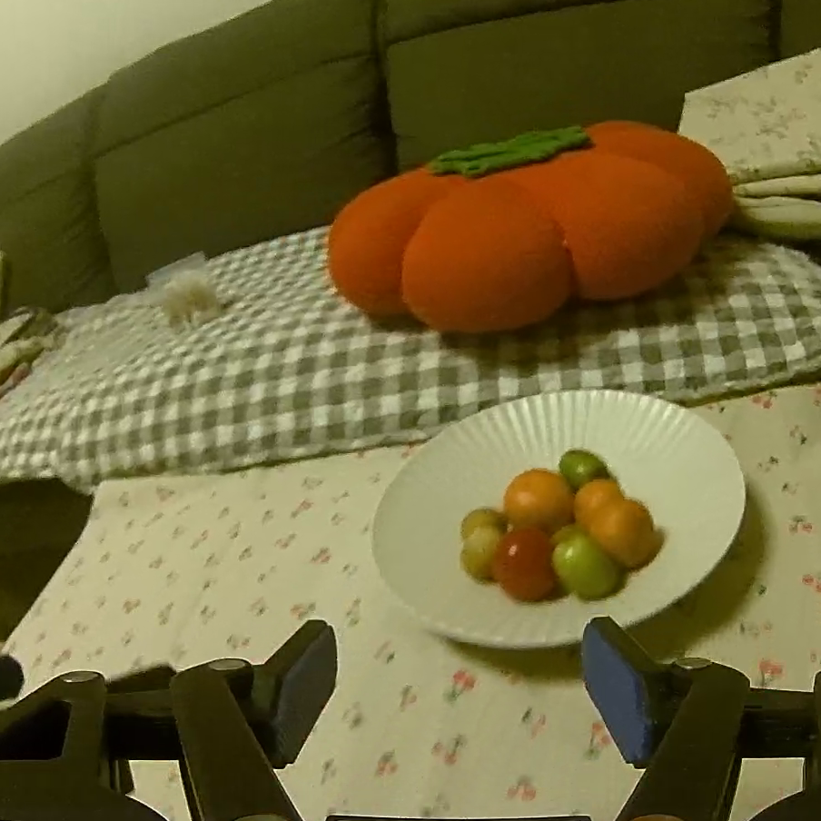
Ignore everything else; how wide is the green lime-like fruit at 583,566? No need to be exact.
0.04 m
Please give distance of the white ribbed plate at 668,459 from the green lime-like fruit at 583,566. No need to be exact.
0.11 m
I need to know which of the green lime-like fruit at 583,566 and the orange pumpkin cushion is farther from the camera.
The orange pumpkin cushion
